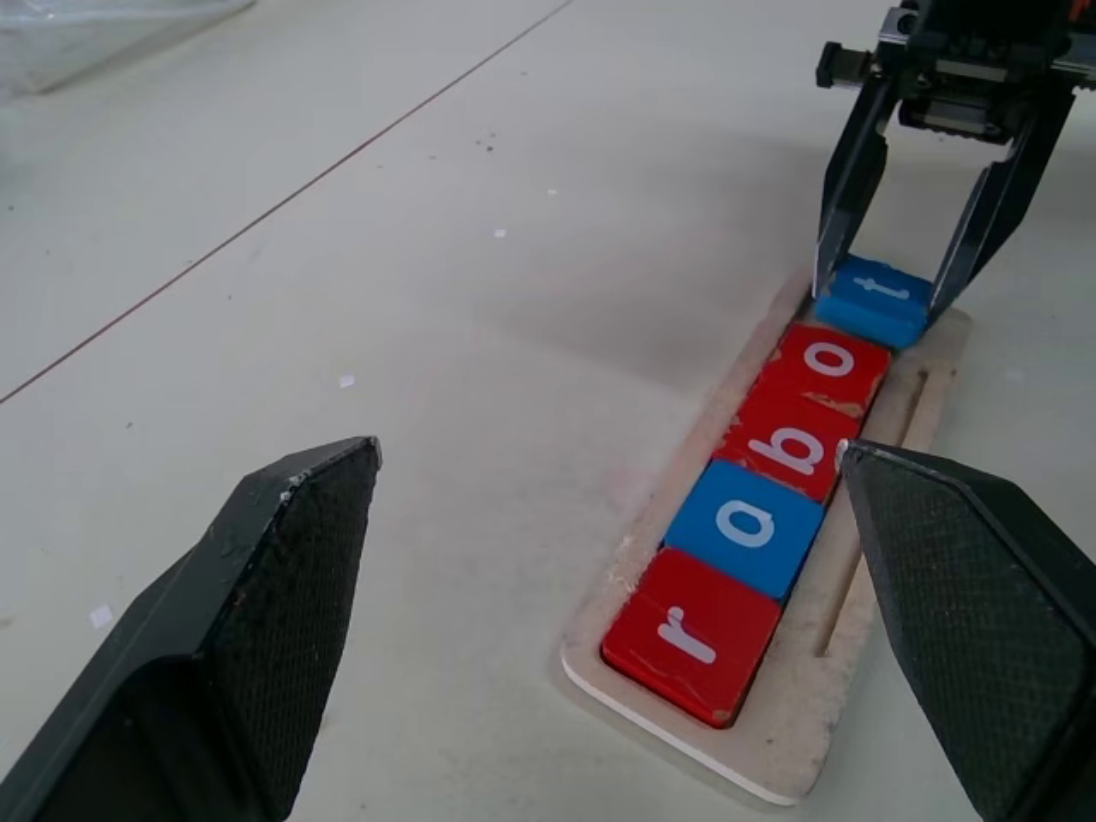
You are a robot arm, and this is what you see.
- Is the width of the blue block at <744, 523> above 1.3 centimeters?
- yes
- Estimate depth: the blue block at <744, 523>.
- 173 millimeters
